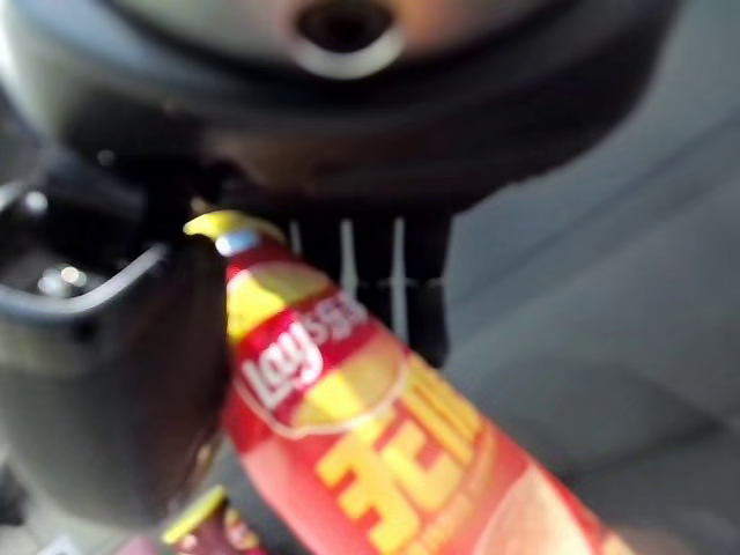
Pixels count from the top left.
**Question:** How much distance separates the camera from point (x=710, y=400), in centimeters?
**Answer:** 27.6cm

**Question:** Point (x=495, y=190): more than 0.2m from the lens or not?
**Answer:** No

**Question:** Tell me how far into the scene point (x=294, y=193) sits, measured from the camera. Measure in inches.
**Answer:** 2.7in

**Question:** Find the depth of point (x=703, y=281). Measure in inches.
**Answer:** 10.4in

